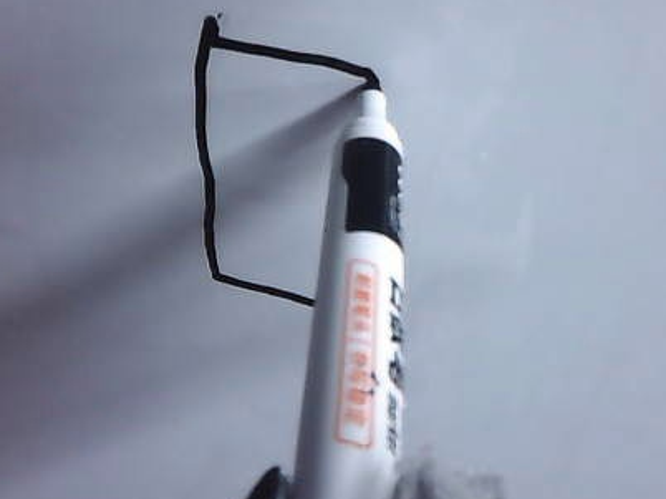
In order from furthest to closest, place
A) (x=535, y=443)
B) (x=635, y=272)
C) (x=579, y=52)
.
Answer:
(x=535, y=443) > (x=635, y=272) > (x=579, y=52)

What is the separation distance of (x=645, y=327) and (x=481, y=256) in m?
0.05

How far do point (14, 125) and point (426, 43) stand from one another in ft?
0.36

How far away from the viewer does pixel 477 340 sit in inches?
8.57

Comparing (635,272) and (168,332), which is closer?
(635,272)

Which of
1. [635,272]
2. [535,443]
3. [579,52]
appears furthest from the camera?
[535,443]

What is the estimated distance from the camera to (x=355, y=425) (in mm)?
97

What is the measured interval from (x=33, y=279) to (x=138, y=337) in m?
0.03

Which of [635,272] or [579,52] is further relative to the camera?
[635,272]

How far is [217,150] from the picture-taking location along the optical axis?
0.650ft

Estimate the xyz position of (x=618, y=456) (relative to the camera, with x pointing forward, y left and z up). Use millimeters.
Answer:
(234, -89, -65)

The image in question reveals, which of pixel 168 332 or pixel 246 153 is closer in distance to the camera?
pixel 246 153

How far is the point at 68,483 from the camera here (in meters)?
0.29

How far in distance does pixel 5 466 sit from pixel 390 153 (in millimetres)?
228

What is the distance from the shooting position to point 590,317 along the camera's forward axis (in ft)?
0.67

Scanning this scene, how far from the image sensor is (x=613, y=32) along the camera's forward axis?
0.16 metres

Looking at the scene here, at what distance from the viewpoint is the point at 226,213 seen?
0.686 ft

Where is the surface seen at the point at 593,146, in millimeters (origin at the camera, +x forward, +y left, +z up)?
(176, -63, 25)

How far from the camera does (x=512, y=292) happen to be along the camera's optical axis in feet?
0.67

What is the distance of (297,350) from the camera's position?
234mm

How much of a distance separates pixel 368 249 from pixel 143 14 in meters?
0.10

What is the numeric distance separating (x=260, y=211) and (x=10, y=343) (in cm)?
10.3

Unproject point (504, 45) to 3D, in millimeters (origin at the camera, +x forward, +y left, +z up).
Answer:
(167, -39, 47)
